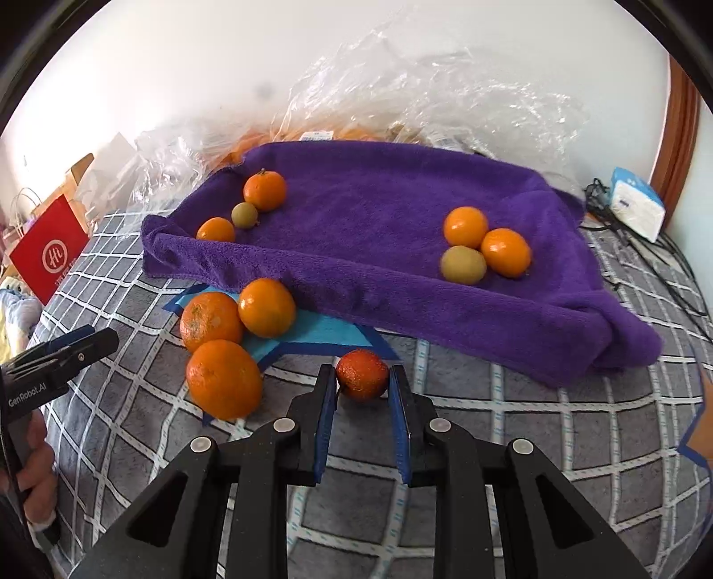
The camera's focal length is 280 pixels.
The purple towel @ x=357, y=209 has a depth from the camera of 22.9 centimetres.
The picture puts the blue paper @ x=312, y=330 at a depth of 15.6 centimetres.
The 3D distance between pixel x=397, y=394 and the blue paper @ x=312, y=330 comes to 7.6 centimetres.
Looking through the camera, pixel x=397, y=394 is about 9.5 centimetres away.
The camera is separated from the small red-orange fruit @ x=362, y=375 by 11.0 centimetres.
